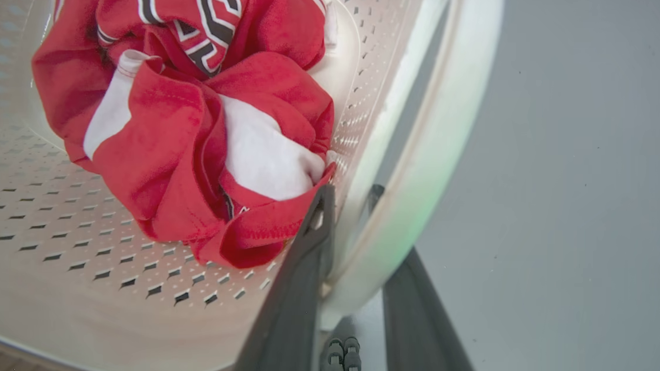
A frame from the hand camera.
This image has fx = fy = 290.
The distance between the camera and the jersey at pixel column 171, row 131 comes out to 14.9cm.
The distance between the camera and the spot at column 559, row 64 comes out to 38.9cm.
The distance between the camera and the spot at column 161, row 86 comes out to 14.7cm.
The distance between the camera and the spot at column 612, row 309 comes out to 37.9cm.
